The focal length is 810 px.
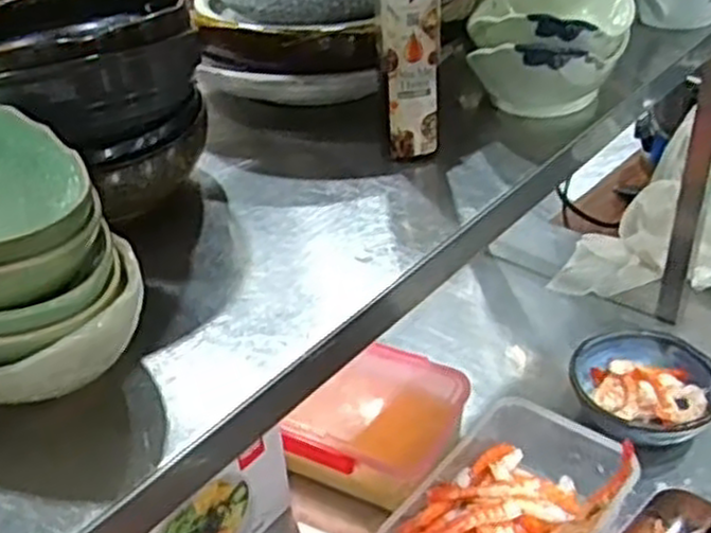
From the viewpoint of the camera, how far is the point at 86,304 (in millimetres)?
377

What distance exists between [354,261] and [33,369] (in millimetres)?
199

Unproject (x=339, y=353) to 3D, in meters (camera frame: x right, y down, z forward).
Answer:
(-0.009, 0.048, 0.451)

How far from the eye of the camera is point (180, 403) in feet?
1.33

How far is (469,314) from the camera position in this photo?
3.659 feet

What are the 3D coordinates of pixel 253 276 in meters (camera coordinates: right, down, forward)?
(-0.062, 0.006, 0.487)

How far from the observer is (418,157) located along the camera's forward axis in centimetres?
59.5

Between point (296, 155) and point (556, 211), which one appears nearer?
point (296, 155)

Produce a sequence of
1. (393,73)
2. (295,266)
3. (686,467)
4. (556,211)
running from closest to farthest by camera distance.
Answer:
(295,266), (393,73), (686,467), (556,211)

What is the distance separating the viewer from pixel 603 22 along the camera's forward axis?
66.8 centimetres

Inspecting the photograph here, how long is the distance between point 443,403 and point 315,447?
16.1cm

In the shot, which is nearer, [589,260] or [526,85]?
[526,85]

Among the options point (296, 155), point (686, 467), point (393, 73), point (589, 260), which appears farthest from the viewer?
point (589, 260)

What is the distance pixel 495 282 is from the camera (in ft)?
3.78

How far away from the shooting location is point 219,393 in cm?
40.9

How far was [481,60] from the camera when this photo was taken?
0.60 m

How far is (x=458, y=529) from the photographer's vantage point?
754 millimetres

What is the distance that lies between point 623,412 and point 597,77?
443 mm

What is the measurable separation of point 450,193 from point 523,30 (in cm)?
12.5

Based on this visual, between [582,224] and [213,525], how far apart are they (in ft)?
2.53

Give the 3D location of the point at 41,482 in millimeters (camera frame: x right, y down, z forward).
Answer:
(-145, 100, 373)

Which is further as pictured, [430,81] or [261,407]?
[430,81]
